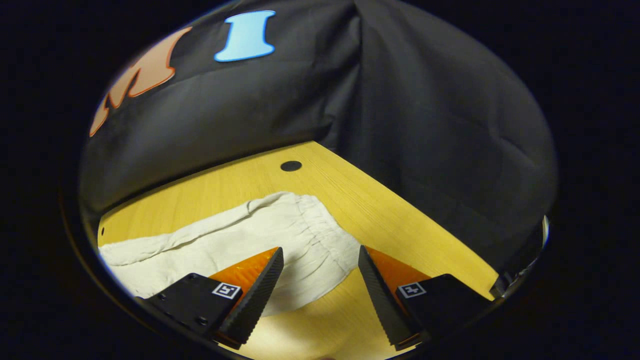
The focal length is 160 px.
The spot at (205,166) or the gathered elastic waistband located at (320,225): which one is farther away from the camera?
Answer: the spot at (205,166)
The spot at (302,188) or the spot at (229,226): which one is farther away from the camera?
Answer: the spot at (302,188)
The spot at (286,184) or the spot at (342,100): which one is farther away from the camera?
Answer: the spot at (342,100)
The spot at (307,219) or the spot at (322,243): which one is farther away from the camera?
Answer: the spot at (307,219)
In three-dimensional space, how far apart are the gathered elastic waistband located at (320,225) and the spot at (322,243)? Measure in cm.
Answer: 3.9 cm
